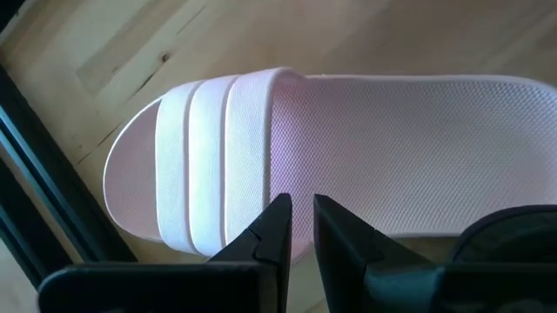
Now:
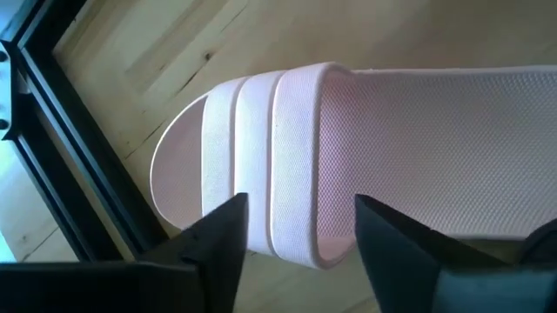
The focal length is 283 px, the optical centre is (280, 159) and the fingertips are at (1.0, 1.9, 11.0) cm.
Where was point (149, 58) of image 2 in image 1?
[102, 58]
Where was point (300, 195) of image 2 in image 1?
[253, 199]
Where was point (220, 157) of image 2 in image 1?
[174, 162]
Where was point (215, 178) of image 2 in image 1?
[170, 183]
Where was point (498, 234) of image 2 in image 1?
[438, 231]
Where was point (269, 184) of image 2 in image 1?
[223, 189]
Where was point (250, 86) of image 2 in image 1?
[203, 91]
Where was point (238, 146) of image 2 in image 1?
[191, 151]
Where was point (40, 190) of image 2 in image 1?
out of view
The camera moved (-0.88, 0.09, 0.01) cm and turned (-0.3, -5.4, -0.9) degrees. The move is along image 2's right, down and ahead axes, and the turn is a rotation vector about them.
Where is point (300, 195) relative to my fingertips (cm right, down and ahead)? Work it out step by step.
In image 1: (253, 199)
Lens distortion: small
Corrected for the turn = (253, 199) rotated by (0.3, 5.4, 0.9) degrees = (279, 197)
Shift in x = 279 - 300 = -21 px
Pixels from centre = 279 - 280 = -1 px
Depth = (focal length * move right - pixels from centre * move ahead) / shift = (283 * (-0.88) - (-1) * 0.01) / (-21) = (-249.04 - (-0.01)) / (-21) = -249.03 / (-21) = 11.9 cm
Right of the camera = (x - centre x) * depth / focal length = (300 - 280) * 11.9 / 283 = 0.8 cm
Down from the camera = (y - centre y) * depth / focal length = (195 - 159) * 11.9 / 283 = 1.5 cm
Offset = (right, down, depth) - fingertips = (0.8, 1.5, 11.9) - (1.0, 1.9, 11.0) = (-0.2, -0.4, 0.9) cm
Is that point where the fingertips would close? maybe
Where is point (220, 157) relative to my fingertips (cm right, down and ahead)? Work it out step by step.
In image 1: (174, 162)
Lens distortion: small, but the shift is too small to rely on once the turn is undone
Estimated depth: about 13.3 cm
Right of the camera = (x - centre x) * depth / focal length = (220 - 280) * 13.3 / 283 = -2.8 cm
Down from the camera = (y - centre y) * depth / focal length = (157 - 159) * 13.3 / 283 = -0.1 cm
Offset = (right, down, depth) - fingertips = (-2.8, -0.1, 13.3) - (1.0, 1.9, 11.0) = (-3.8, -2.0, 2.3) cm
Is that point where the fingertips would close? no
